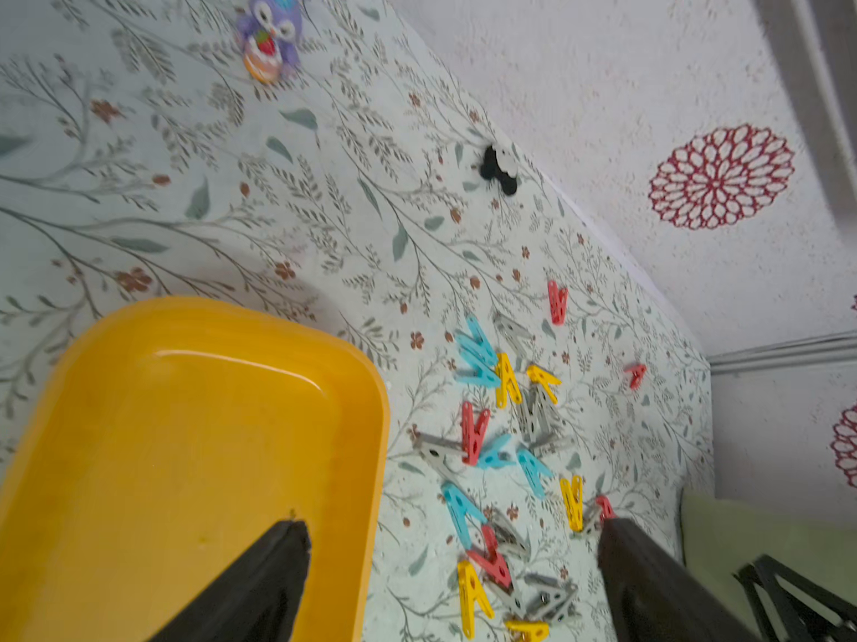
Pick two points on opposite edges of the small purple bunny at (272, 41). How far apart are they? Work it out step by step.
Physical size ≈ 4.3 cm
Edges: (239, 41), (297, 41)
Size in the image = 297 - 239 = 58 px
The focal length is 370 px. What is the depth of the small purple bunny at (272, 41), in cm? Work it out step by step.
Depth = focal length × physical size / size in the image = 370 × 4.3 / 58 = 27.4 cm
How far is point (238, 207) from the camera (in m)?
0.267
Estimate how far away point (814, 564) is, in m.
0.505
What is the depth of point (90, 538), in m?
0.188
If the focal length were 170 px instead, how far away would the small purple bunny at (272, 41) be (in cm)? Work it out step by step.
Depth = focal length × physical size / size in the image = 170 × 4.3 / 58 = 12.6 cm
